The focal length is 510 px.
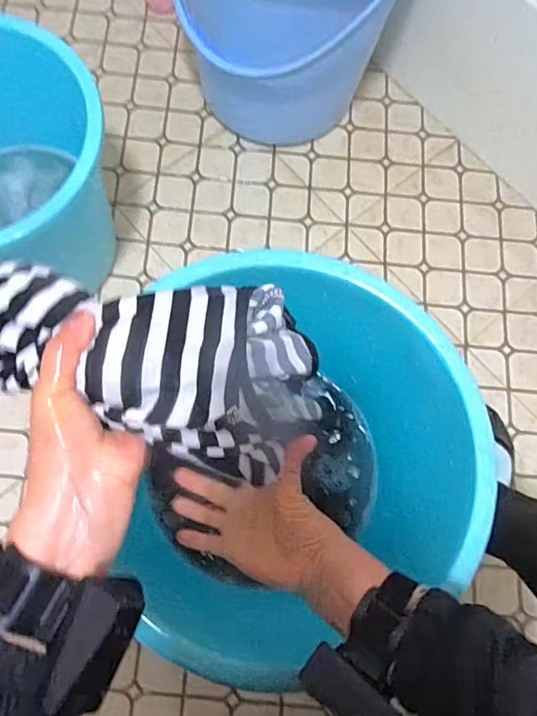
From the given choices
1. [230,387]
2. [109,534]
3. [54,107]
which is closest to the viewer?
[109,534]

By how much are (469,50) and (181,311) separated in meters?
0.851

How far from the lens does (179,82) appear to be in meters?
1.019

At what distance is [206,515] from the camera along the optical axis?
459mm

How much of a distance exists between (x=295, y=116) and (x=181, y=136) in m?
0.220

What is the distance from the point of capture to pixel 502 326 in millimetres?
912

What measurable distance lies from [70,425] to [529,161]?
95.7 centimetres

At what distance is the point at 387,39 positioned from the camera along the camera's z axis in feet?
3.239

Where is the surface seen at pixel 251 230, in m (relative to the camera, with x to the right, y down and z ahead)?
(-0.033, -0.231, 0.927)

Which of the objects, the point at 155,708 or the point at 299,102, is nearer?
the point at 155,708

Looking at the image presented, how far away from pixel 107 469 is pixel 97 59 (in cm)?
99.9

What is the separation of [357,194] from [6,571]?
87.7 cm

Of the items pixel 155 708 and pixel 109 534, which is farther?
pixel 155 708

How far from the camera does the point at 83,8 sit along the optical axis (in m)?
1.039

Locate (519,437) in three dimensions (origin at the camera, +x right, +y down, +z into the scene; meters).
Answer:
(0.409, 0.131, 0.852)

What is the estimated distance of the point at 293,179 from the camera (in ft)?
3.168

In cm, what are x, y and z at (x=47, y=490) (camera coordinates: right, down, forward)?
(-12.8, 7.7, 28.1)

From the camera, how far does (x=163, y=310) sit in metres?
0.318

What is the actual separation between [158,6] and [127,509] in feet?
3.657

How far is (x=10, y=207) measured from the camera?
31.41 inches

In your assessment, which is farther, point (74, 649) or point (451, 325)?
point (451, 325)

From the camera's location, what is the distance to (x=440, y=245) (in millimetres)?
942

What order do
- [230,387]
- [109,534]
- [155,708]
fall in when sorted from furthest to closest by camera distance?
[155,708], [230,387], [109,534]
